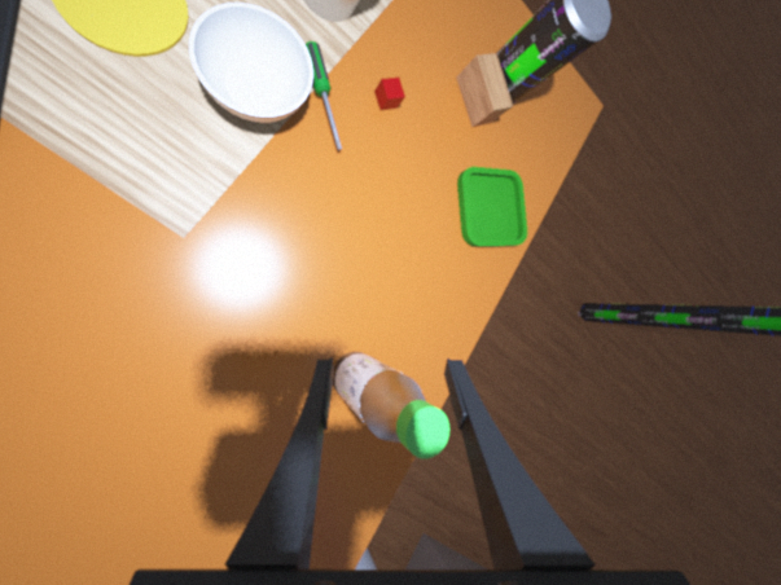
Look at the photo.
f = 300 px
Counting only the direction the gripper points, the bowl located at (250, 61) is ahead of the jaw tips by 279mm.
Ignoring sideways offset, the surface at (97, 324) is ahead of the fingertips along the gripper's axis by 103mm.
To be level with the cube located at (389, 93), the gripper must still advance 299mm.
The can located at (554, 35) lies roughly 388mm from the fingertips.
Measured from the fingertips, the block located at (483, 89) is 375mm away.
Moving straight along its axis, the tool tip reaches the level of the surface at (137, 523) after 18mm.
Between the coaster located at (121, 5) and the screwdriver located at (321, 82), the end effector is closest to the screwdriver.
